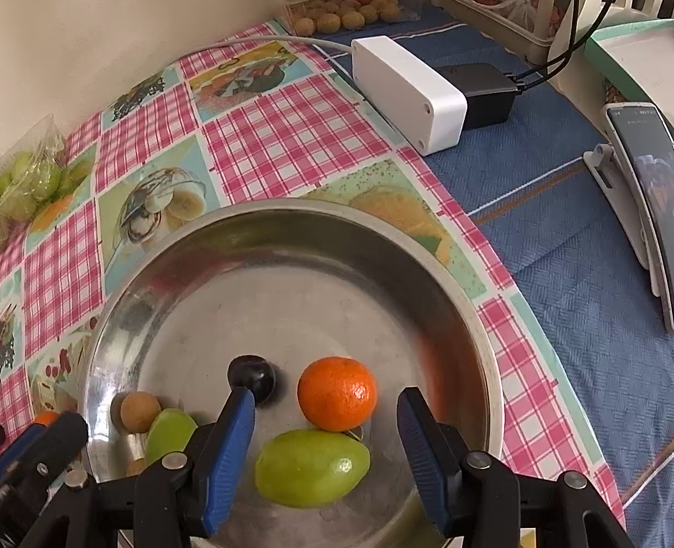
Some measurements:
* **camera range to the point at (460,313):** 5.8 inches
* **the point at (177,279) depth beyond the point at (211,520):** 5.5 inches
* **camera-to-point at (441,413) distance:** 6.1 inches
* **the point at (421,49) camera range:** 11.5 inches
* **range to the point at (104,373):** 6.7 inches
